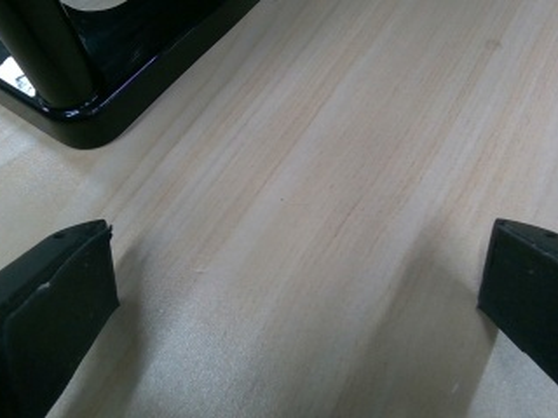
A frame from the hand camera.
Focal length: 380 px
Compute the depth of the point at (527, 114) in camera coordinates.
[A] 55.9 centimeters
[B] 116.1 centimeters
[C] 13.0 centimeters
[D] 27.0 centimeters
[C] 13.0 centimeters
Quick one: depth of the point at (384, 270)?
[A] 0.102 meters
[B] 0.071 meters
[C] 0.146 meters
[A] 0.102 meters
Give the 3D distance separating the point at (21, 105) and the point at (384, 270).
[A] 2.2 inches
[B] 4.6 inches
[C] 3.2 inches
[B] 4.6 inches
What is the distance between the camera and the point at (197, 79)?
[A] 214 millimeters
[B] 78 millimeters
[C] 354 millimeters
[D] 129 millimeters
[D] 129 millimeters
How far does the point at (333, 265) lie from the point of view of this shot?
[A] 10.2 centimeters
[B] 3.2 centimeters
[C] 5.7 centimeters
[A] 10.2 centimeters
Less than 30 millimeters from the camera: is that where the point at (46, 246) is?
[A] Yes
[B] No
[B] No
